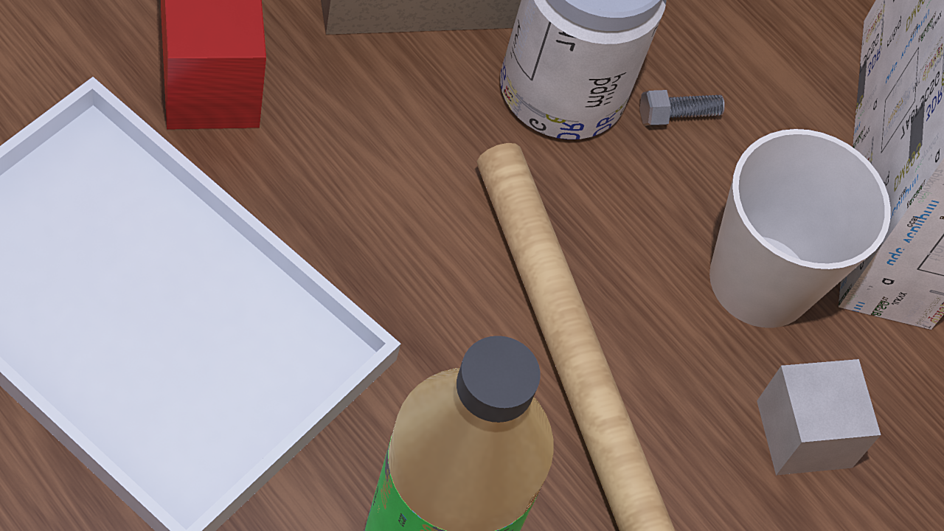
(1) How far away from the viewer does the spot at [467, 489] sit?
Solution: 70.4 centimetres
(2) What's the range from the camera to the bolt seen at [676, 106]?
Solution: 99.1 centimetres
(3) The bottle seen at [467, 447] or the cup seen at [800, 218]: which one is nearer the camera?
Solution: the bottle
(4) How far does the block seen at [818, 417] lie from the point of view of this shot?
Solution: 87.8 centimetres
(5) What depth does the camera see the spot at [614, 480] at?
Solution: 86.6 centimetres
(6) Along the viewing direction, how far away is the spot at [116, 400]?
Solution: 86.6 centimetres
